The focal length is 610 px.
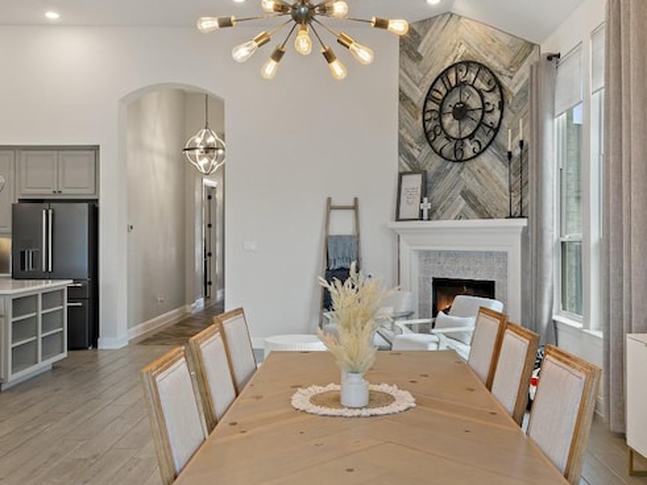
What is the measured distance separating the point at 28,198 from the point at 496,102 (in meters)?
5.25

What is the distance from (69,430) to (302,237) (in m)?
3.35

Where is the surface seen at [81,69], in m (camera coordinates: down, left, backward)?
(-1.96, 2.73, -7.05)

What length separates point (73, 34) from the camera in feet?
23.1

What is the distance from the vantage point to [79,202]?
7.18 metres

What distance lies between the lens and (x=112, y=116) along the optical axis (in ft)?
23.1

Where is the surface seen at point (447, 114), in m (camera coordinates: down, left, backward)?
(-1.33, -1.28, -6.25)

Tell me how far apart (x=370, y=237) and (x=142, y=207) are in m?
3.15

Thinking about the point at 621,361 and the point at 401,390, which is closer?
the point at 401,390

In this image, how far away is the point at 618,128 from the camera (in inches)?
145

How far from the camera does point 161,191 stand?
895 centimetres

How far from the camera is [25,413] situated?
4.58m

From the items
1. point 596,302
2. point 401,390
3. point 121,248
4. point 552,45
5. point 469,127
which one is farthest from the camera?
point 121,248

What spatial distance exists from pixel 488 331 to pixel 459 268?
369cm

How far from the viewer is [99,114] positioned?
7044mm

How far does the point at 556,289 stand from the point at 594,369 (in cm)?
384

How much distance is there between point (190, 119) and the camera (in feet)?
34.3

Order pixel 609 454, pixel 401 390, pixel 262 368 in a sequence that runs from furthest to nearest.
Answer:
pixel 609 454
pixel 262 368
pixel 401 390

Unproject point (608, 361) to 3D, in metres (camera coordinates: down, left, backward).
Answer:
(0.73, -1.74, -3.66)

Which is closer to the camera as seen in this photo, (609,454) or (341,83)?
(609,454)

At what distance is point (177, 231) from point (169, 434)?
8626mm

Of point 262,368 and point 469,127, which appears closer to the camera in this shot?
point 262,368

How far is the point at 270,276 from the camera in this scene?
6934 mm
